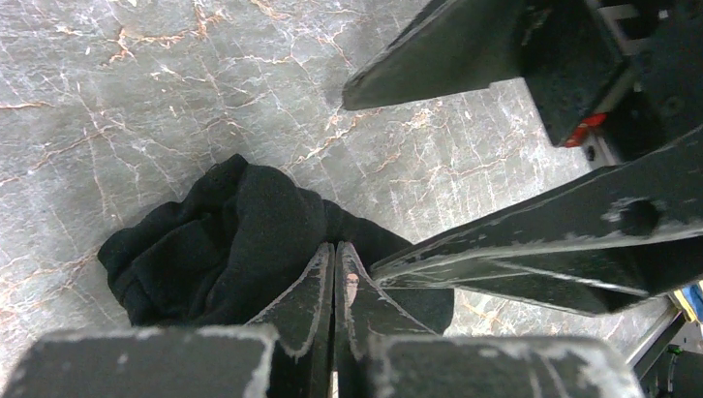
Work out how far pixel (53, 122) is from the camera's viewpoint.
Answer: 0.131 m.
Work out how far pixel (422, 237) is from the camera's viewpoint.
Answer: 0.226 m.
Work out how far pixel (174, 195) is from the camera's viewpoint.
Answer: 0.152 m.
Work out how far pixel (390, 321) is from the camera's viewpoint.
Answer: 0.080 m.
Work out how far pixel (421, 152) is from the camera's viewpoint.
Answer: 0.230 m.
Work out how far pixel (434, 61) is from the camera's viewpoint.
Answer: 0.163 m.
